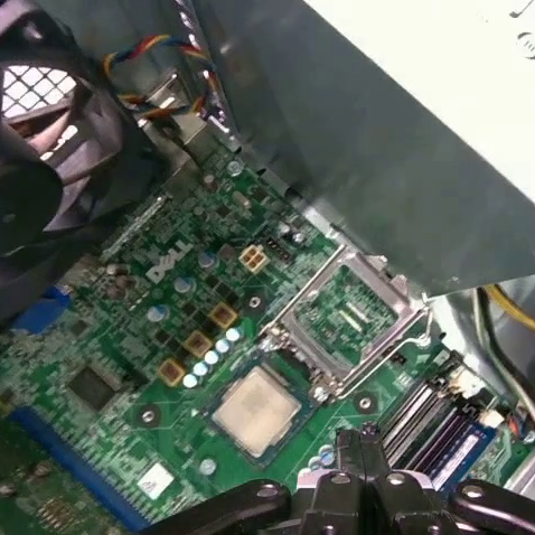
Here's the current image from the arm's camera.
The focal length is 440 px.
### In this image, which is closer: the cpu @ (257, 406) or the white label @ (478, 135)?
The white label is nearer the lens.

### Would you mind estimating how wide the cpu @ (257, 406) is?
Around 3.4 centimetres across.

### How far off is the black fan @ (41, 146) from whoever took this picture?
The depth is 13.3 centimetres.

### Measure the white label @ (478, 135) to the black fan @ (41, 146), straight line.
About 12.6 centimetres apart.

